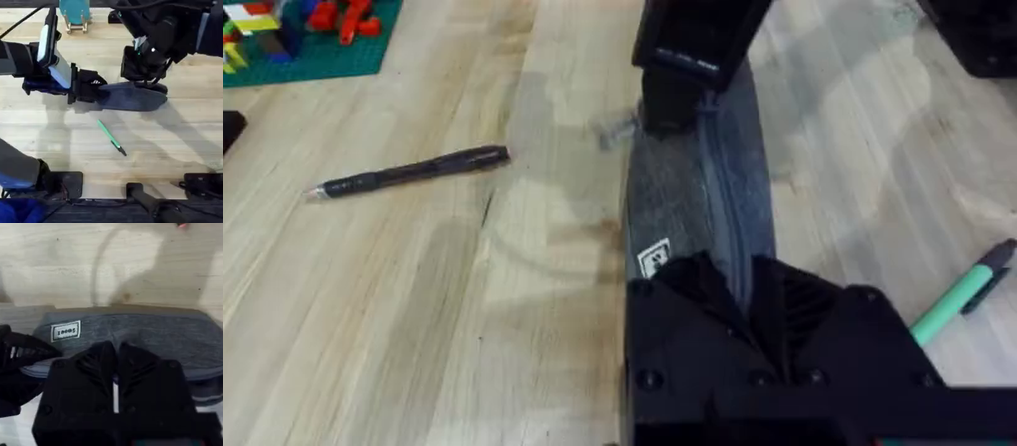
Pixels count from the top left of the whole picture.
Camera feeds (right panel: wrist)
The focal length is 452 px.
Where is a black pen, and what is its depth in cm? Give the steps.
Position in the image: (411, 171)
Edge pixels: (303, 193), (508, 152)
Apparent span = √((508 - 303)² + (193 - 152)²) = 209 px
Physical span ≈ 14.9 cm
Depth = focal length · physical span / apparent span = 452 · 14.9 / 209 = 32.2 cm
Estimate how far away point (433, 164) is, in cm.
32.6
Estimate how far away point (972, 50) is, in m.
0.38
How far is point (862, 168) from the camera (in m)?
0.32
